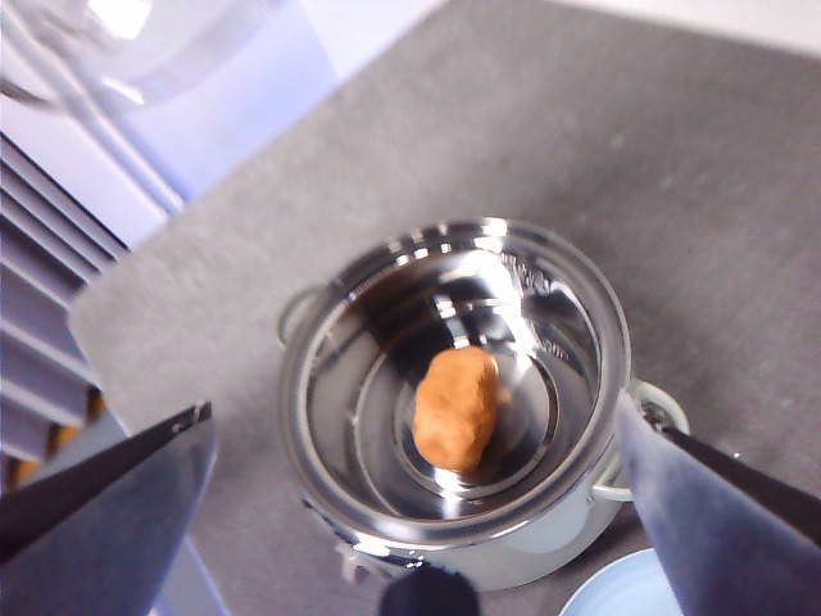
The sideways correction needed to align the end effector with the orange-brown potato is 2.3 cm right.
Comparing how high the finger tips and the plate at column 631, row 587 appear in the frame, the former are higher.
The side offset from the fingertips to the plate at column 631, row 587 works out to 13.9 cm right.
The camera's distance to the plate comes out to 38.2 cm.
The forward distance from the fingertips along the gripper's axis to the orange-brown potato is 21.8 cm.
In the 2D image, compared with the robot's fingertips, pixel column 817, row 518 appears lower.
